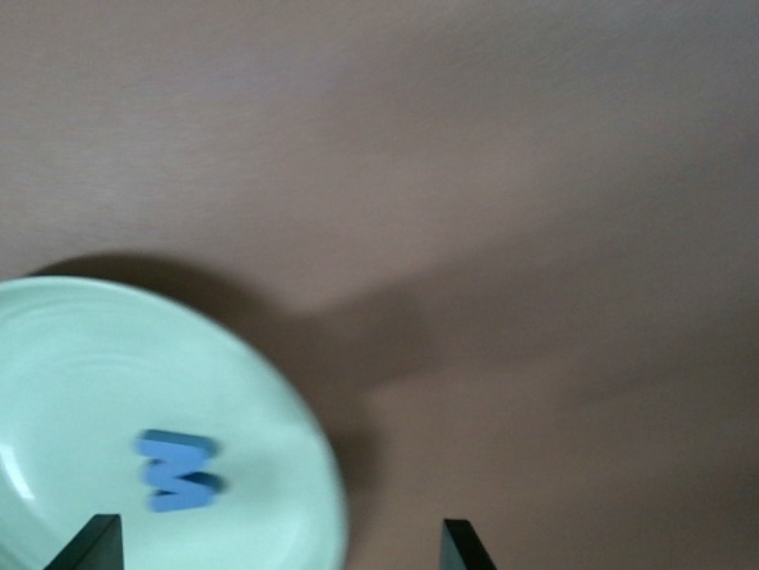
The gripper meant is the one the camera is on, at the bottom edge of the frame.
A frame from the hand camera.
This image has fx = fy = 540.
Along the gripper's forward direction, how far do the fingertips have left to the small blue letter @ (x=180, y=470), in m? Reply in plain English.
The forward offset of the small blue letter @ (x=180, y=470) from the gripper's fingertips along the tool axis is 0.066 m.

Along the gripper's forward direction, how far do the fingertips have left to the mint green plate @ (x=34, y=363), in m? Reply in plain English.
The forward offset of the mint green plate @ (x=34, y=363) from the gripper's fingertips along the tool axis is 0.067 m.

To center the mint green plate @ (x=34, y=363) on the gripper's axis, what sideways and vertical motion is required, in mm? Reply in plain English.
The alignment correction needed for the mint green plate @ (x=34, y=363) in the tool frame is 109 mm to the left and 47 mm up.

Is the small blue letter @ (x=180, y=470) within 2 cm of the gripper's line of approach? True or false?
False

